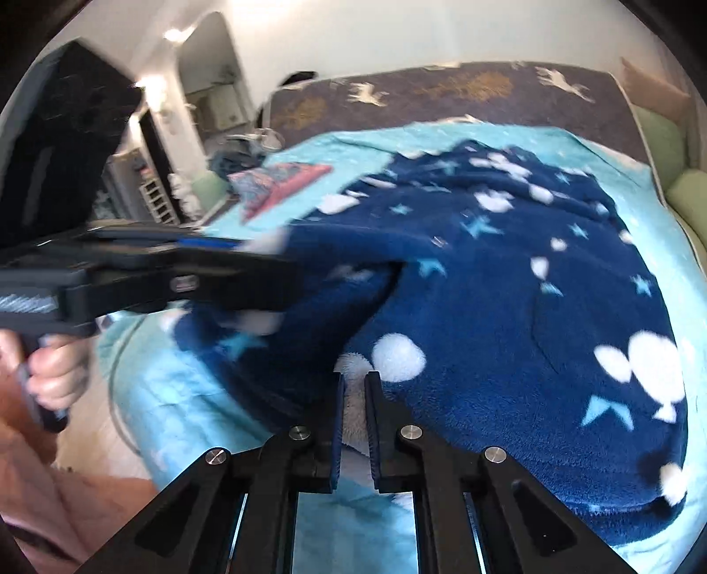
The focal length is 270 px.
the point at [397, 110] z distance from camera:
96 centimetres.
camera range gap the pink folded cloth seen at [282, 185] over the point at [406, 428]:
57 centimetres.
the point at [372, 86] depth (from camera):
104 centimetres.
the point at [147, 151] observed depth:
236 centimetres.
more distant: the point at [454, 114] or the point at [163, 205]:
The point at [163, 205].
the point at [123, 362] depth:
22 centimetres.
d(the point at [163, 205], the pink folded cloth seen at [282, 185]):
364 centimetres.
